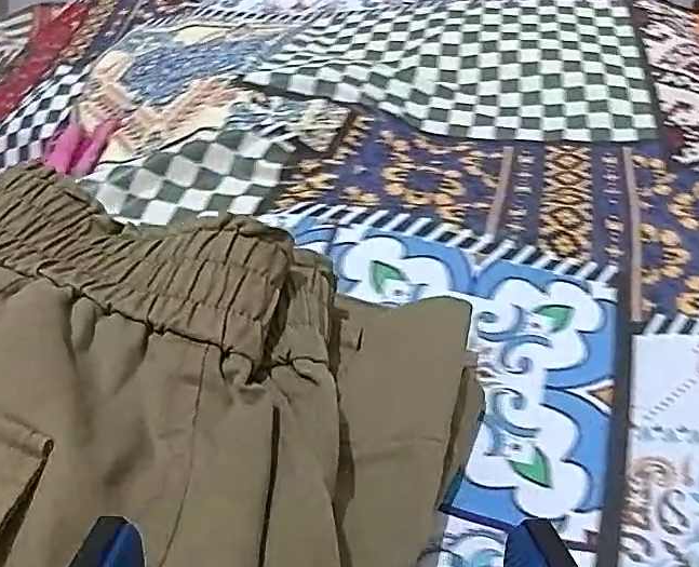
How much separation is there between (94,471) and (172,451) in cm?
2.3

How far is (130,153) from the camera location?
0.422 meters

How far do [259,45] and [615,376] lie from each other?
1.140 feet

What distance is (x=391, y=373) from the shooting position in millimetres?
223

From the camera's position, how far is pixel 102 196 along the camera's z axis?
1.106 feet

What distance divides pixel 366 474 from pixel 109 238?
12.4 centimetres

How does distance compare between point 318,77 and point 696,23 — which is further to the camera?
point 696,23

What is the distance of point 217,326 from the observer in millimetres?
202

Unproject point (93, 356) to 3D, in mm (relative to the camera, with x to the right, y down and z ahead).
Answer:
(-77, 21, 190)

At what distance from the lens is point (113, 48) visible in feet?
1.808

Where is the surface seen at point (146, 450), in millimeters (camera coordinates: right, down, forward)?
(-56, 45, 173)

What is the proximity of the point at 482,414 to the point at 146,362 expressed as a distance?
0.126 meters

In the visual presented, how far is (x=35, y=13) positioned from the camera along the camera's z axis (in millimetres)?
963

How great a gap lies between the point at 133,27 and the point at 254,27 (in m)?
0.124

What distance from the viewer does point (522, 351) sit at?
0.270 m

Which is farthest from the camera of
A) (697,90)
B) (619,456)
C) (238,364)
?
(697,90)

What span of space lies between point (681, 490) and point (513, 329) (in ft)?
0.323

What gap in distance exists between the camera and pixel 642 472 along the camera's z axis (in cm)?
22.2

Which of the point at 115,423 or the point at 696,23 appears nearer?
the point at 115,423

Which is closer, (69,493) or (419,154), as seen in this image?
(69,493)

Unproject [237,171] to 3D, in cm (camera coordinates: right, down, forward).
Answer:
(-6.1, -6.2, 36.1)

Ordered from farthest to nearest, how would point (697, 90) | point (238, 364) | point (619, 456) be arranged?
point (697, 90), point (619, 456), point (238, 364)

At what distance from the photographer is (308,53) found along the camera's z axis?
1.580 ft
